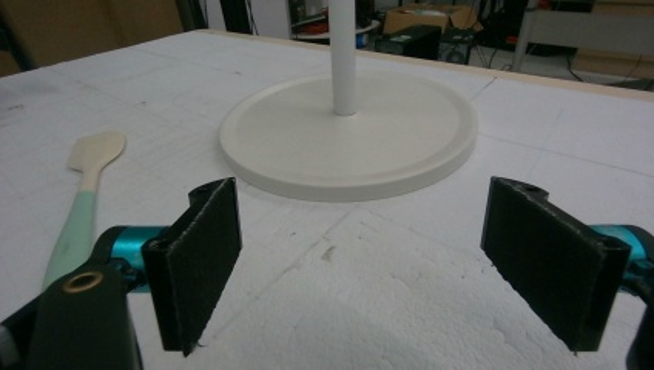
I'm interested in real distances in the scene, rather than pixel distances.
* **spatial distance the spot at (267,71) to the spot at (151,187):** 24 centimetres
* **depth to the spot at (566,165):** 22 centimetres
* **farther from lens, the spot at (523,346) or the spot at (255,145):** the spot at (255,145)
